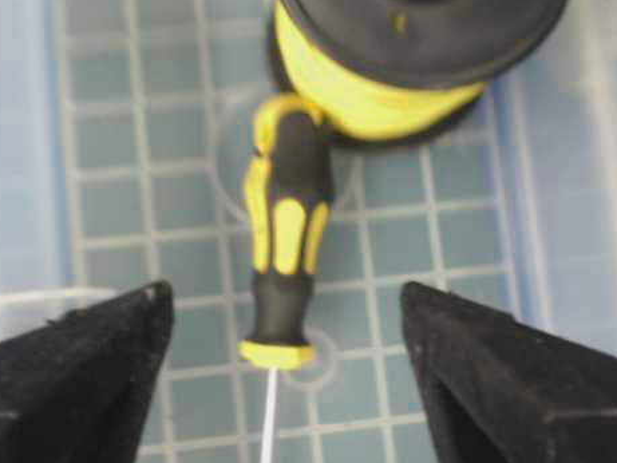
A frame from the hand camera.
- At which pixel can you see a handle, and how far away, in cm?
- (284,248), 29 centimeters
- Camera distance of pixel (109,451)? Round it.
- 13 centimeters
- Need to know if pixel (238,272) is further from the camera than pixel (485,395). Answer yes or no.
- yes
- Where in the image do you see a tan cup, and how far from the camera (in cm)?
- tan cup not visible
